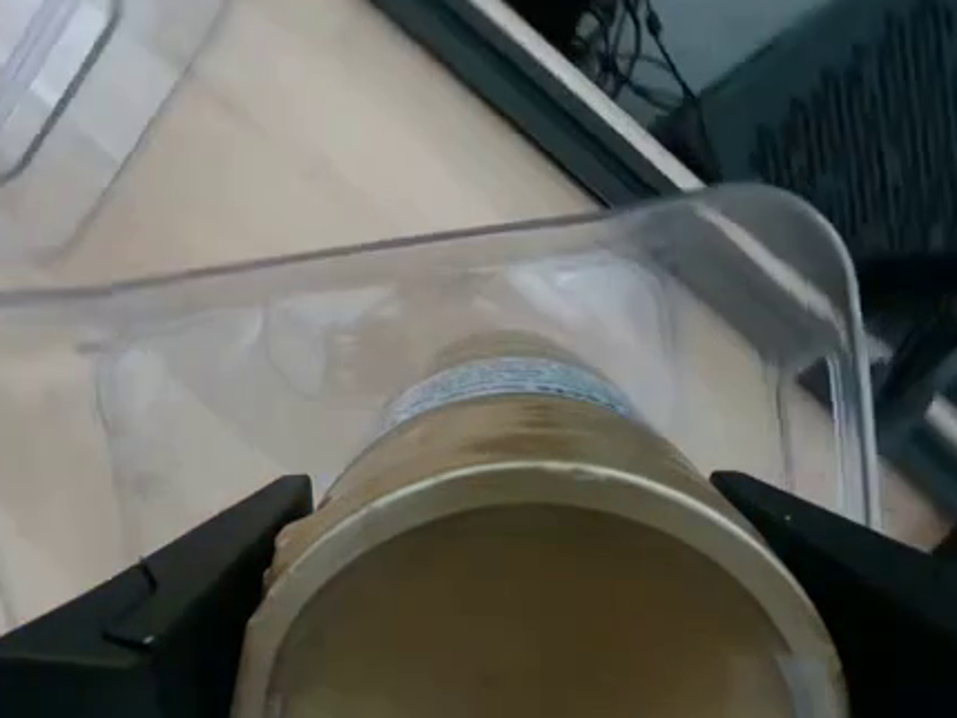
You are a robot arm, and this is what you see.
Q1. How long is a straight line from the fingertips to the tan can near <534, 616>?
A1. 3.7 cm

